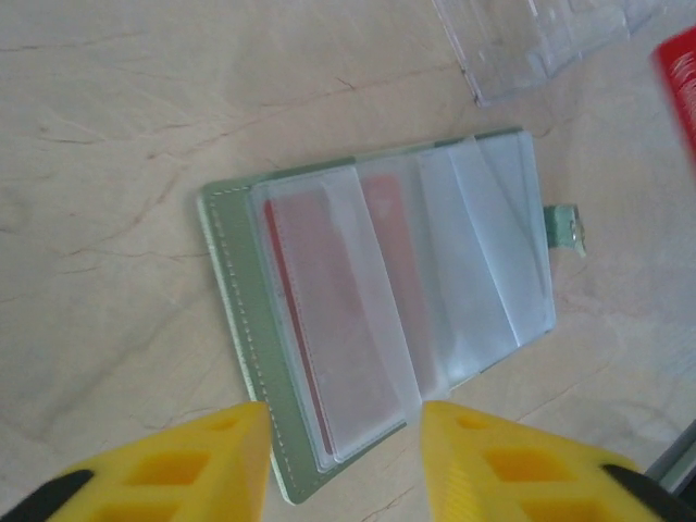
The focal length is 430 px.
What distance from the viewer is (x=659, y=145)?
307 mm

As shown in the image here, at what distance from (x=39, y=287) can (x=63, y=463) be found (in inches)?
1.80

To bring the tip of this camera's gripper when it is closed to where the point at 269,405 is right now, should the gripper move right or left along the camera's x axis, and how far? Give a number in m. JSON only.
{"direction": "left", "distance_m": 0.023}

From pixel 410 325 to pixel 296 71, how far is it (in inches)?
3.89

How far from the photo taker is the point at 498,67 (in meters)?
0.203

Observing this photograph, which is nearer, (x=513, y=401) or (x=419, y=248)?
(x=419, y=248)

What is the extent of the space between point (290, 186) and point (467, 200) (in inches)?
3.20

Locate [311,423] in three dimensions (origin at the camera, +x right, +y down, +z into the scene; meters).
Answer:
(-0.010, 0.053, 0.139)

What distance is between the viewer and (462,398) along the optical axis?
0.633ft

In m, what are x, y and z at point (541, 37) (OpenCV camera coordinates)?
(0.105, -0.118, 0.222)

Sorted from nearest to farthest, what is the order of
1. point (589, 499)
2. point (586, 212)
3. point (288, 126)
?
point (589, 499) → point (288, 126) → point (586, 212)

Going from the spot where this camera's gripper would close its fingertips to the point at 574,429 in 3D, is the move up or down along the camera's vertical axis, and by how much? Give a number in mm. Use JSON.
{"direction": "down", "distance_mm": 62}

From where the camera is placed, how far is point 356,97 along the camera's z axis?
158 millimetres

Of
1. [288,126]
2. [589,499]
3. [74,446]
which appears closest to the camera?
[589,499]

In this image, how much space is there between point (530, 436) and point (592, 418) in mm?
231

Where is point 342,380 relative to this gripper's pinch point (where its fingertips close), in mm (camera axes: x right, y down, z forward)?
(-1, 4, 50)

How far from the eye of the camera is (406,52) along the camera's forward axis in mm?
171

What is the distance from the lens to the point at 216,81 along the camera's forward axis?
0.424ft

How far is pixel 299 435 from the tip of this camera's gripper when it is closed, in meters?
0.051

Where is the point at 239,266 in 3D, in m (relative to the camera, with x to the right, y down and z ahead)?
(-0.030, 0.001, 0.127)

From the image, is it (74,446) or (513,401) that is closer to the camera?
(74,446)

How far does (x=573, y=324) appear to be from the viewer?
244 mm

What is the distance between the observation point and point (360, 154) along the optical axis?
159 millimetres

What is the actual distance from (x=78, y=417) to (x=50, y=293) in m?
0.033

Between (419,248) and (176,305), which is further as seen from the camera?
(419,248)

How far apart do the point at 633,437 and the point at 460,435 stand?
29.6 centimetres

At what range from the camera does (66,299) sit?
10.9 centimetres
